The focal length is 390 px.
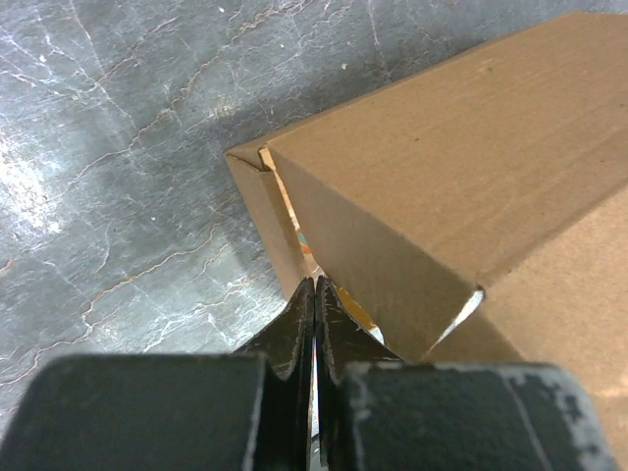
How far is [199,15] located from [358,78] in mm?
81

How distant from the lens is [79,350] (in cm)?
16.9

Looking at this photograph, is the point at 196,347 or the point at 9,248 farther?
the point at 196,347

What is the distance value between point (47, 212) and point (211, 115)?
0.076m

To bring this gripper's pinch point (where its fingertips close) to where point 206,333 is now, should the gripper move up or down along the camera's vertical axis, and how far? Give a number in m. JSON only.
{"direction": "down", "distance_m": 0.030}

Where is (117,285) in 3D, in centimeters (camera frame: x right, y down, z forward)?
(-9.0, 2.2, 16.9)

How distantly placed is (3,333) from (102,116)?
96 mm

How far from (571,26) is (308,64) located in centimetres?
12.4

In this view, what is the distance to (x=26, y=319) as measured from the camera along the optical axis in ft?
0.511

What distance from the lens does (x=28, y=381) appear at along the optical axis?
163 mm

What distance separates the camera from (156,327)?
183 mm

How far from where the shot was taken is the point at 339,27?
18.4 cm

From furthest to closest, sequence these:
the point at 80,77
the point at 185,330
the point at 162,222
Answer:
the point at 185,330, the point at 162,222, the point at 80,77

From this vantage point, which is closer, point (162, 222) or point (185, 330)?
point (162, 222)

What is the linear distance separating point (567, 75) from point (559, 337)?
0.111 meters

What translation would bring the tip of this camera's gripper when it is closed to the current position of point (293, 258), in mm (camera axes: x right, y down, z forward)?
(-8, -10, 7)

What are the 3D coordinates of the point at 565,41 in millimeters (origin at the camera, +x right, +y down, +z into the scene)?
(105, -83, 163)

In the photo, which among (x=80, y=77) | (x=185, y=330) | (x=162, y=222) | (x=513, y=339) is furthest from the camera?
(x=185, y=330)

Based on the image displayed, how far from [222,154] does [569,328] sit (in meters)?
0.148

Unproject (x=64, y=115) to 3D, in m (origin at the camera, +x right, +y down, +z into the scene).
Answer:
(-0.095, -0.045, 0.142)

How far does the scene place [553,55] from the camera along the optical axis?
0.503 ft

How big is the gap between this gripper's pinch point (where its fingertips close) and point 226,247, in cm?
6.1

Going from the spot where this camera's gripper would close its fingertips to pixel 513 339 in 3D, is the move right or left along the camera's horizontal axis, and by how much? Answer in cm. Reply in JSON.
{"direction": "right", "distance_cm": 3.7}

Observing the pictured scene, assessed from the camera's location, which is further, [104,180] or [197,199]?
[197,199]

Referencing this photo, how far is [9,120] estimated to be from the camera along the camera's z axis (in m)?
0.135

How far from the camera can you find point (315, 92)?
188 millimetres

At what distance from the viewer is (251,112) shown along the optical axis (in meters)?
0.175
